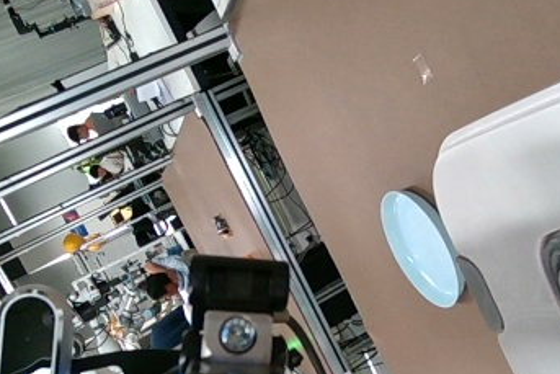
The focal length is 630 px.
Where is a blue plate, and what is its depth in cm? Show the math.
Position in the image: (417, 239)
Edge pixels: (395, 191), (450, 306)
Size in the image = sqrt((450 - 395)^2 + (306 - 191)^2) = 127 px
True size ≈ 17.9 cm
Distance = focal length * true size / size in the image = 630 * 17.9 / 127 = 88.8 cm
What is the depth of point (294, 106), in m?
1.14
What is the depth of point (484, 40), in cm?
58.2
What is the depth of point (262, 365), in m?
0.15
